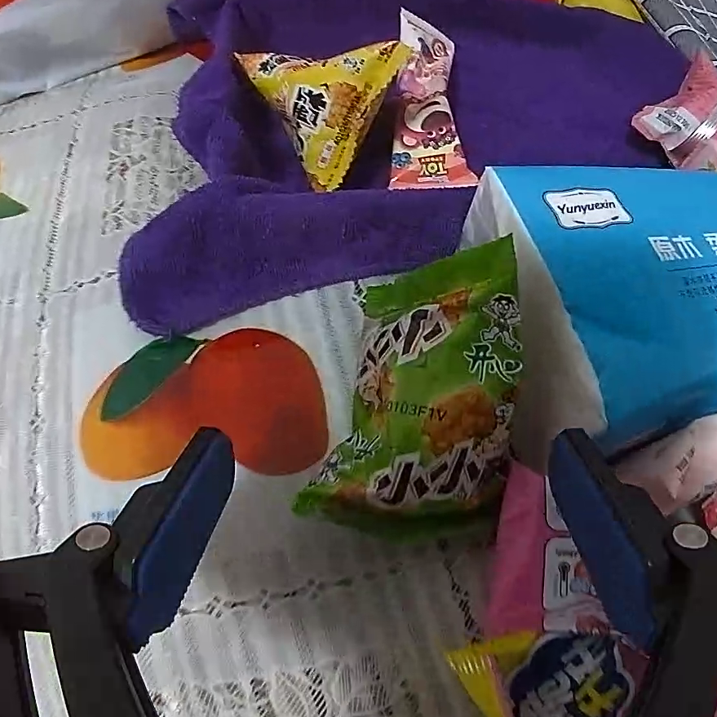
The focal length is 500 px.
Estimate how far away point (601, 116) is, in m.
0.280
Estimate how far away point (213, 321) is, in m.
0.164
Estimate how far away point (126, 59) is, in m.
0.252
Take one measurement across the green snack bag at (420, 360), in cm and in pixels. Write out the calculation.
Actual span ~ 7.0 cm
Edges: (394, 525), (436, 261)
Span in pixels = sqrt((436 - 394)**2 + (525 - 261)**2) = 267 px
